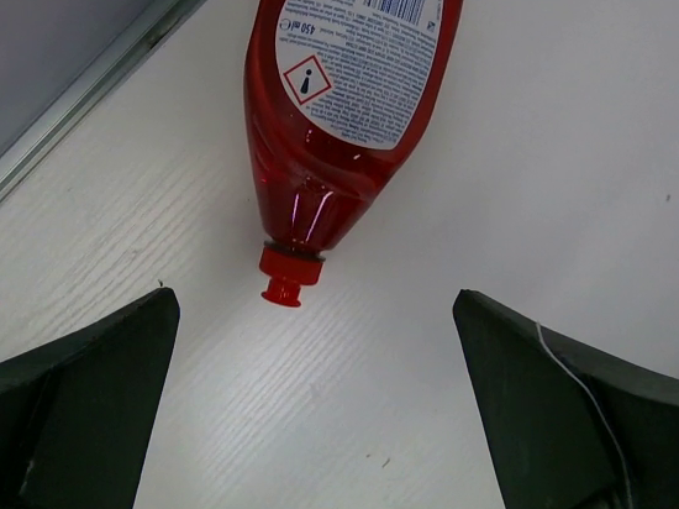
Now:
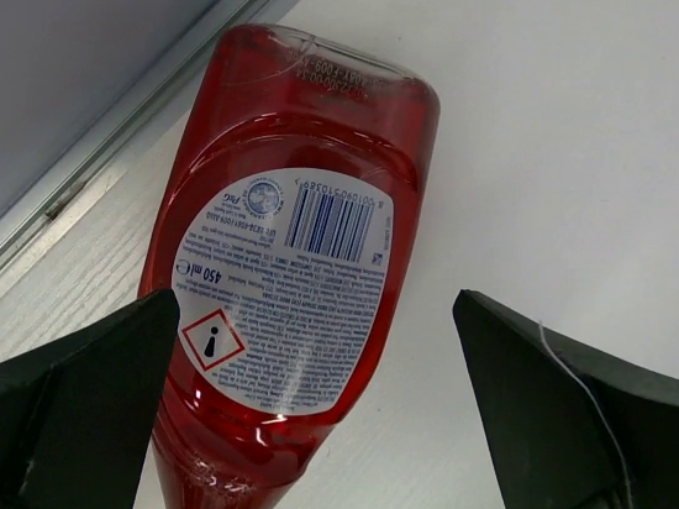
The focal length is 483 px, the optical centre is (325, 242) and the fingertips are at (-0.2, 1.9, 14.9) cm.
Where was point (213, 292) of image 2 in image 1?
[308, 42]
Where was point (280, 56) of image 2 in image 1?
out of view
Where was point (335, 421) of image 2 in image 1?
[396, 163]
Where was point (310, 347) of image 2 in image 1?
[380, 91]
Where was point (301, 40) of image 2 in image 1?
out of view
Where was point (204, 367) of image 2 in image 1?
[300, 102]
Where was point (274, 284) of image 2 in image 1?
[355, 35]
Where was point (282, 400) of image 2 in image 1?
[357, 133]
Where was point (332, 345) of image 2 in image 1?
[396, 92]
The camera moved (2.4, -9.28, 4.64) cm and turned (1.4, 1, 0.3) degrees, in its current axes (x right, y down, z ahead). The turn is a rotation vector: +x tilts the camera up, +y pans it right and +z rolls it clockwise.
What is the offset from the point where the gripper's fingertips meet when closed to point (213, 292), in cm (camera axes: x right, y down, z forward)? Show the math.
Same point in image 1: (308, 42)
Lens distortion: small
Without the rotation = (308, 42) rotated by (-1.4, -1, -0.3) degrees = (299, 56)
Disparity in y = 56 − 292 = -236 px
Pixels from centre = 56 − 242 = -186 px
Depth = (focal length × move down − pixels from centre × move ahead) ÷ disparity = (483 × (-9.28) − (-186) × 4.64) ÷ (-236) = (-4482.24 − (-863.04)) ÷ (-236) = -3619.2 ÷ (-236) = 15.3 cm
Right of the camera = (x − centre x) × depth ÷ focal length = (213 − 325) × 15.3 ÷ 483 = -3.5 cm
Down from the camera = (y − centre y) × depth ÷ focal length = (292 − 242) × 15.3 ÷ 483 = 1.6 cm
From the fingertips = (right, down, depth) − fingertips = (-3.5, 1.6, 15.3) − (-0.2, 1.9, 14.9) = (-3.3, -0.3, 0.4) cm
Between the fingers? maybe
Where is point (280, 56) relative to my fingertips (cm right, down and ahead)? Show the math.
Same point in image 1: out of view, so can't triangulate
Estimated depth ≈ 15.4 cm
Right of the camera = (x − centre x) × depth ÷ focal length = (280 − 325) × 15.4 ÷ 483 = -1.4 cm
Down from the camera = (y − centre y) × depth ÷ focal length = (56 − 242) × 15.4 ÷ 483 = -5.9 cm
From the fingertips = (right, down, depth) − fingertips = (-1.4, -5.9, 15.4) − (-0.2, 1.9, 14.9) = (-1.2, -7.8, 0.5) cm
Between the fingers? no
